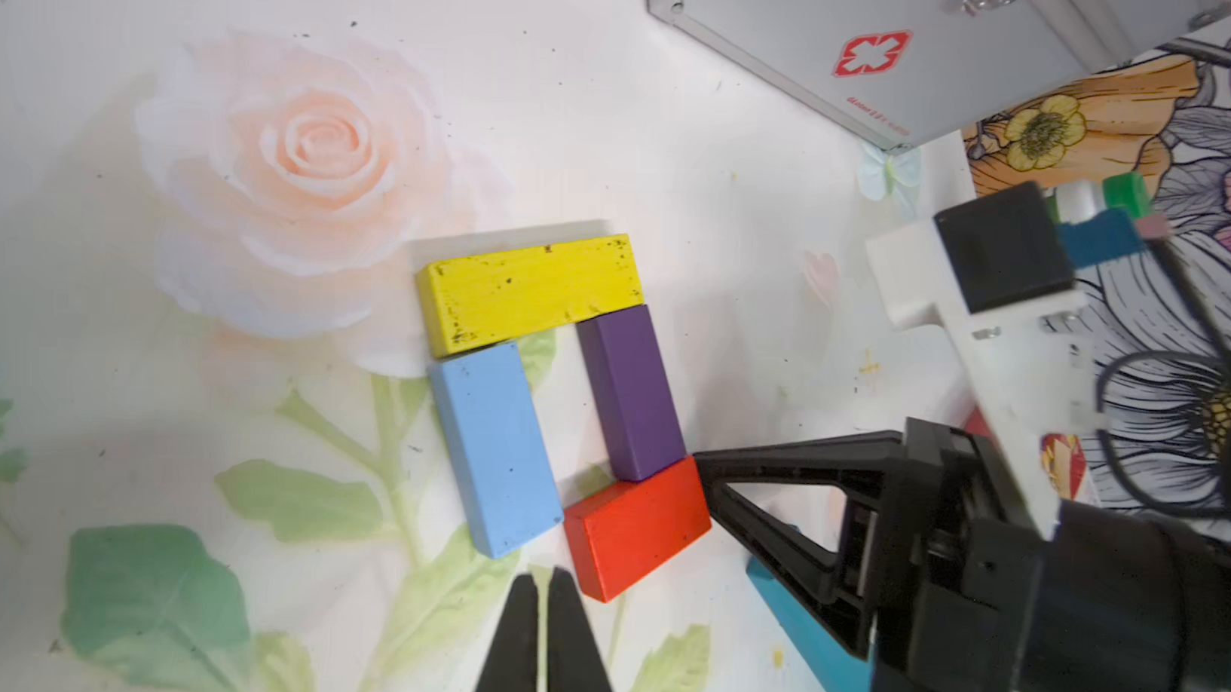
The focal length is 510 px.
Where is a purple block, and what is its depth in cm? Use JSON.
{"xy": [632, 393], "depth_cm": 20.1}
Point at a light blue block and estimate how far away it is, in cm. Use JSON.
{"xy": [494, 448], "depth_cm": 16.7}
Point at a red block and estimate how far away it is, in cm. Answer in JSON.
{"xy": [635, 525], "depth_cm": 19.1}
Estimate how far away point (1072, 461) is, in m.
0.354
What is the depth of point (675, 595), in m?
0.212
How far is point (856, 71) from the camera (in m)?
0.305
